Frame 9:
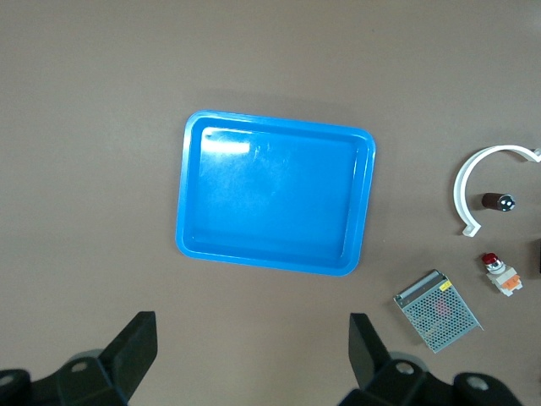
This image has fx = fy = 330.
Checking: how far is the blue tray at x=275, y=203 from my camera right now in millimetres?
609 mm
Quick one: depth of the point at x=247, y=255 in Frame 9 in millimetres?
604 mm
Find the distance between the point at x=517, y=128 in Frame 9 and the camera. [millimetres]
586 mm
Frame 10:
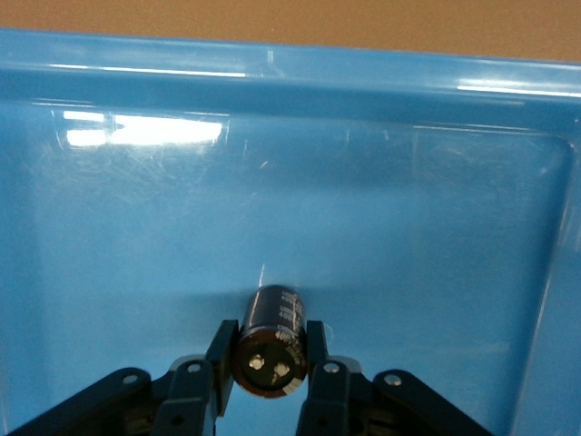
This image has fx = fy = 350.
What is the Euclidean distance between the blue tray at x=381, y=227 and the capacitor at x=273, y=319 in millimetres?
69 mm
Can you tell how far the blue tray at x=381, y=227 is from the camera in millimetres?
171 mm
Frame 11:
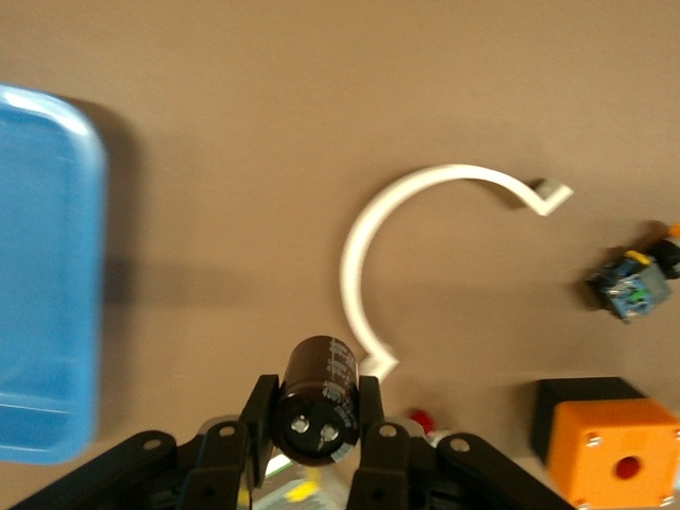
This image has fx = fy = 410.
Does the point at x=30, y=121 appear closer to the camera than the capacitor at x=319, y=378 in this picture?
No
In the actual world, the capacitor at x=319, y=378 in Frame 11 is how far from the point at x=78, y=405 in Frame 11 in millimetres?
246 mm
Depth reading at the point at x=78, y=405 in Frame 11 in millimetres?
294 mm
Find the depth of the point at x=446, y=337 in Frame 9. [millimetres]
599 mm
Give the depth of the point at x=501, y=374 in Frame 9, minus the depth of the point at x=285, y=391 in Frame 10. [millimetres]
504 mm
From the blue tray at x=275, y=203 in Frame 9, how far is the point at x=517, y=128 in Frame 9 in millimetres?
459 mm
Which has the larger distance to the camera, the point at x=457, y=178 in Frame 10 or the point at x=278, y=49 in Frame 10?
The point at x=457, y=178 in Frame 10
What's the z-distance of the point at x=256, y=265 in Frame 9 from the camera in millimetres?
597 mm
